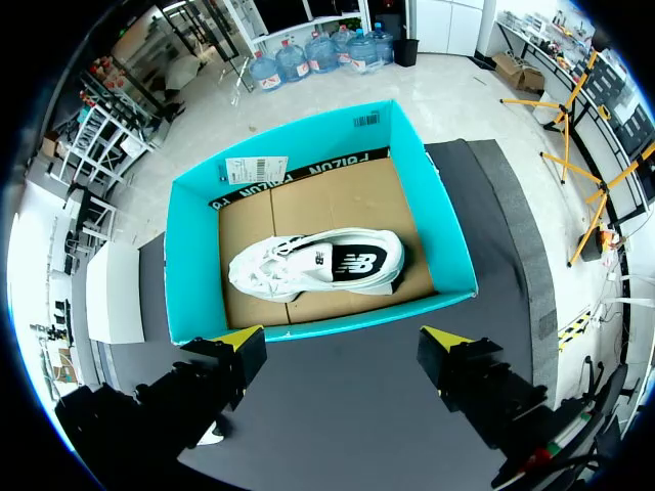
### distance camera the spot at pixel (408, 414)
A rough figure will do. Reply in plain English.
289 mm or so.

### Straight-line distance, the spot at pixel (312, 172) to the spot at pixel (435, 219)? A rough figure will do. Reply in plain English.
~252 mm

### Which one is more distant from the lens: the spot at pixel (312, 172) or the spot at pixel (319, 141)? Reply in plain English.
The spot at pixel (312, 172) is farther.

